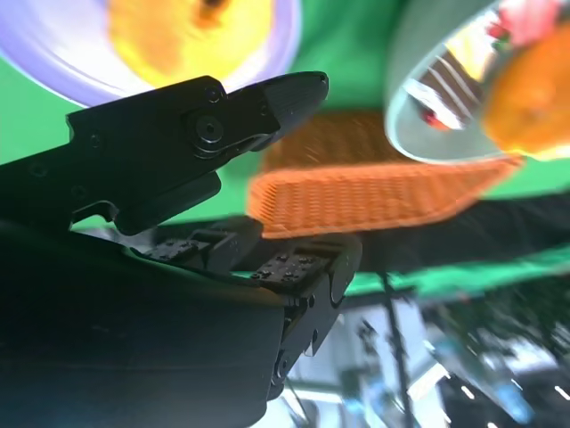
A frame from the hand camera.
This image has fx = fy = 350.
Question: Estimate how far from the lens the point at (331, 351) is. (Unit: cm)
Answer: 164.2 cm

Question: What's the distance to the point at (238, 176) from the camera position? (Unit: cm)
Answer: 46.8 cm

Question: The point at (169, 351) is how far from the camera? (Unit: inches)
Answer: 2.2 in

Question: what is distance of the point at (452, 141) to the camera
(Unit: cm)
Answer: 29.5 cm

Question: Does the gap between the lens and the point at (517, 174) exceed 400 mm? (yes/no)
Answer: Yes

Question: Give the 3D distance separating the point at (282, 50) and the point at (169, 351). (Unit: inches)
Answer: 9.8 in

